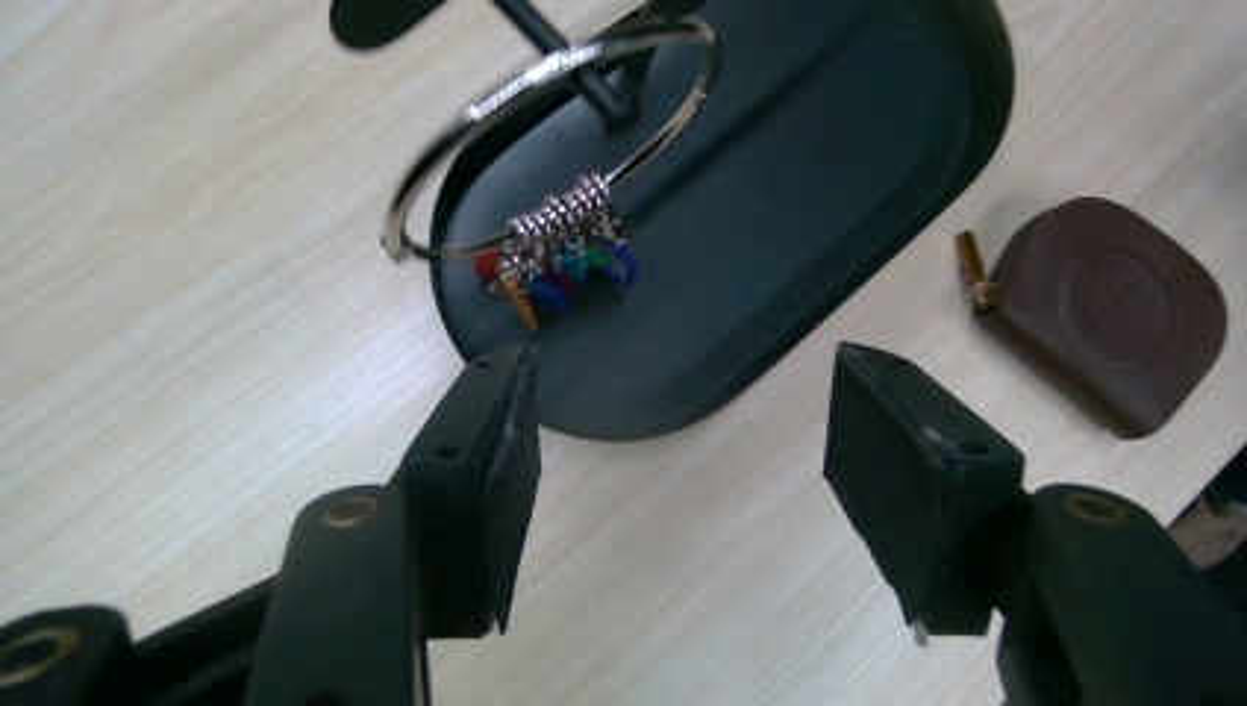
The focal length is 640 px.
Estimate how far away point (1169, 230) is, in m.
0.335
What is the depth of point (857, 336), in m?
0.303
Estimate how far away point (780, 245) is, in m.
0.300
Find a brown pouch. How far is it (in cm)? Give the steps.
Pixel: (1098, 301)
Edges: (1016, 233), (1198, 382)
Apparent size = √((1198 - 1016)² + (382 - 233)²) = 235 px
Actual size ≈ 10.8 cm
Distance = focal length · actual size / apparent size = 640 · 10.8 / 235 = 29.4 cm
